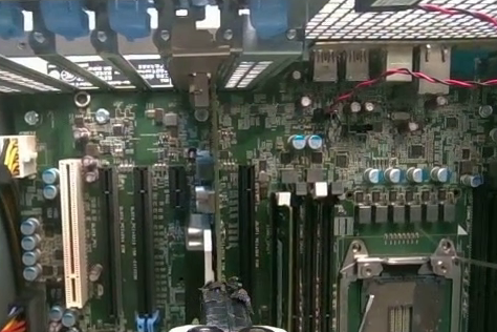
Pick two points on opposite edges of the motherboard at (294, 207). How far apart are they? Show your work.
Actual size ≈ 27.9 cm
Endpoints: (21, 190), (479, 219)
Size in pixels = √((479 − 21)² + (219 − 190)²) = 459 px
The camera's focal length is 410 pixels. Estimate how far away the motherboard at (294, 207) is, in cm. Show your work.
Depth = focal length × actual size ÷ size in pixels = 410 × 27.9 ÷ 459 = 24.9 cm
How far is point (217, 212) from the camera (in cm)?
18.5
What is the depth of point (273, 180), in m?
0.248
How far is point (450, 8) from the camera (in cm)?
13.5
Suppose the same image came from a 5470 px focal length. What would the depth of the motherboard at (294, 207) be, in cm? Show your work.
Depth = focal length × actual size ÷ size in pixels = 5470 × 27.9 ÷ 459 = 332.5 cm
